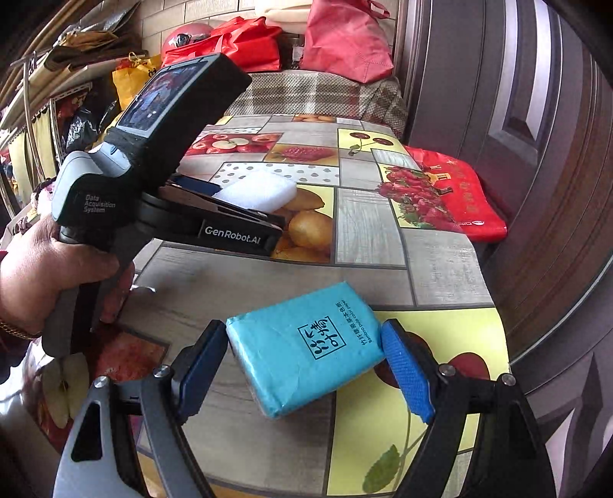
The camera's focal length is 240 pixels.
- need distance the point at <127, 351> to the point at <335, 186>
[1] 10.0 inches
[2] 18.4 inches
- [1]
- need distance the point at <427, 367> to the point at <302, 450>
[1] 1.5 inches
[2] 2.8 inches
- [2]
- need distance the point at <194, 227> to the point at <204, 402>
[1] 6.0 inches
[2] 3.6 inches
- [2]
- Along the optical axis, what's the offset from the point at <427, 367> to the point at <127, 351>?
[1] 0.5 inches
[2] 1.7 inches
[3] 1.0 inches
[4] 0.3 inches
- [2]
- Relative to the point at <302, 450>, how far back does the point at <335, 186> sit?
[1] 12.2 inches
[2] 6.8 inches
- [2]
- distance from camera to the point at <317, 348>?
[1] 3.9 inches
[2] 2.4 inches
[3] 6.4 inches
[4] 1.5 inches
- [1]
- Distance of the point at <194, 227> from the lens?
[1] 8.6 inches
[2] 4.1 inches
- [2]
- How far is the point at <204, 402> from me, looking through this camera?
[1] 12.1 inches
[2] 7.0 inches
[3] 2.3 inches
[4] 4.0 inches
- [4]
